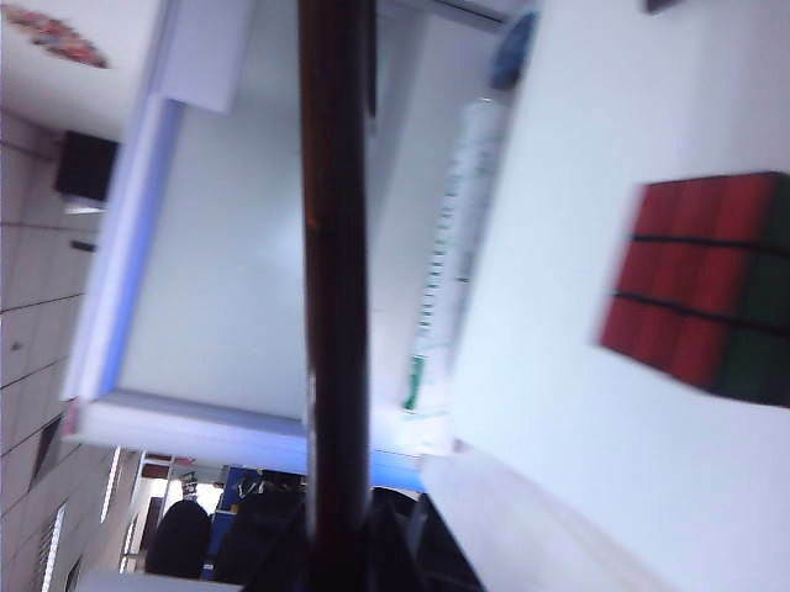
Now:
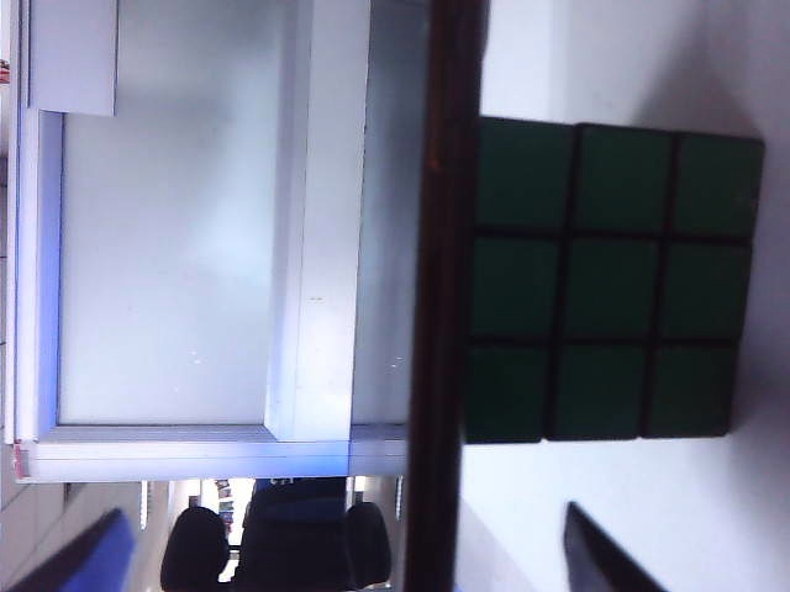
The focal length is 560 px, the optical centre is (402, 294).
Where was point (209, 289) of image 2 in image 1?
[278, 286]
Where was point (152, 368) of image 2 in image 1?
[211, 350]
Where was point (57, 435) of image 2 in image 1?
[111, 399]
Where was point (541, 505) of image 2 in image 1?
[654, 502]
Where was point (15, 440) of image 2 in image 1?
[72, 397]
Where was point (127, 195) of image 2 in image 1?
[223, 188]
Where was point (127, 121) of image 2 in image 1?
[237, 122]
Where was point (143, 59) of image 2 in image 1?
[263, 70]
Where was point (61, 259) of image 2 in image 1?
[150, 234]
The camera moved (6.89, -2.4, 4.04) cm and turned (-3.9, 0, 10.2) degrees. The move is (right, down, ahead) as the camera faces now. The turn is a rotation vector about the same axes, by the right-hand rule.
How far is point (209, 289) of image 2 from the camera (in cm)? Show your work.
In image 1: (278, 286)
Lens distortion: small
Without the rotation = (278, 286) rotated by (3.9, 0, -10.2) degrees = (275, 270)
Shift in x = 275 - 209 = 66 px
Pixels from centre = 275 - 402 = -127 px
Depth = (focal length × move right - pixels from centre × move ahead) / shift = (560 × 6.89 - (-127) × 4.04) / 66 = (3858.4 - (-513.08)) / 66 = 4371.48 / 66 = 66.2 cm
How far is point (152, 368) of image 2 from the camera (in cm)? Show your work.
In image 1: (211, 350)
Lens distortion: small
Without the rotation = (211, 350) rotated by (3.9, 0, -10.2) degrees = (222, 345)
Shift in x = 222 - 152 = 70 px
Pixels from centre = 222 - 402 = -180 px
Depth = (focal length × move right - pixels from centre × move ahead) / shift = (560 × 6.89 - (-180) × 4.04) / 70 = (3858.4 - (-727.2)) / 70 = 4585.6 / 70 = 65.5 cm
